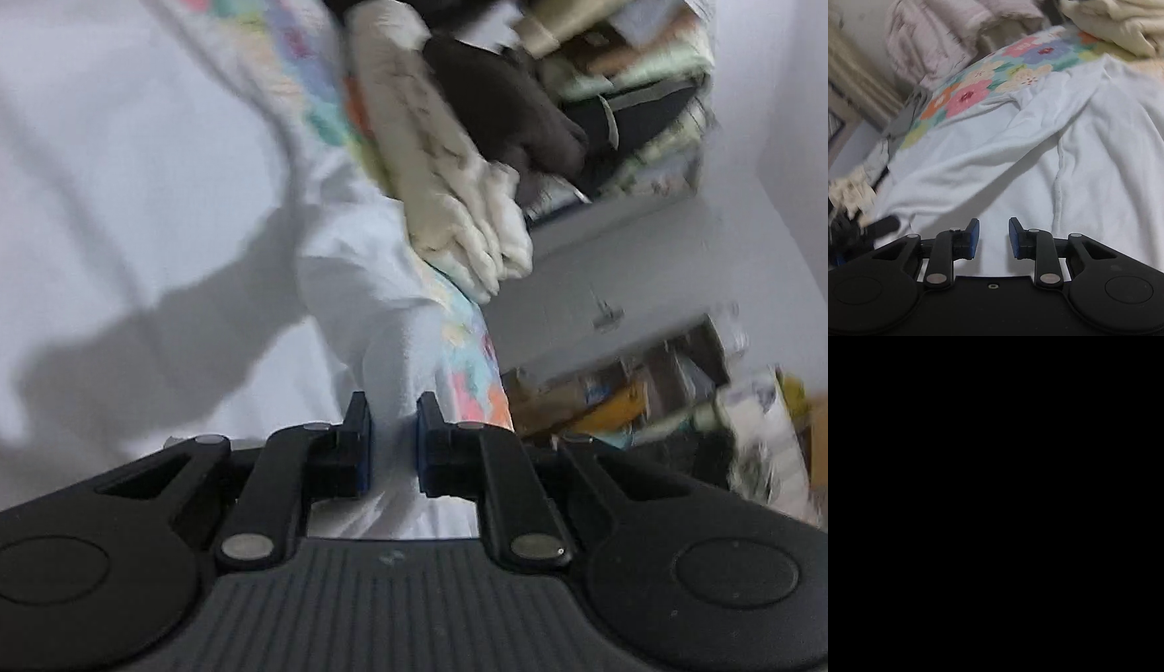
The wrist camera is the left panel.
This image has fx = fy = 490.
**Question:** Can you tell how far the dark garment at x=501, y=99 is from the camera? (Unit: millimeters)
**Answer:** approximately 583 millimeters

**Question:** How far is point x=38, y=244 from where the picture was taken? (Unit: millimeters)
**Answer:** approximately 133 millimeters

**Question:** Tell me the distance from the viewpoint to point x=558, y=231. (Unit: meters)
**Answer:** approximately 3.327 meters

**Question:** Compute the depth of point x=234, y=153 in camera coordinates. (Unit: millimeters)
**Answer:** approximately 282 millimeters

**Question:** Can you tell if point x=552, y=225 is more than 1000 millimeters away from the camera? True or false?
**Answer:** true

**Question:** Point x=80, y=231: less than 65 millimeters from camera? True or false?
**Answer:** false

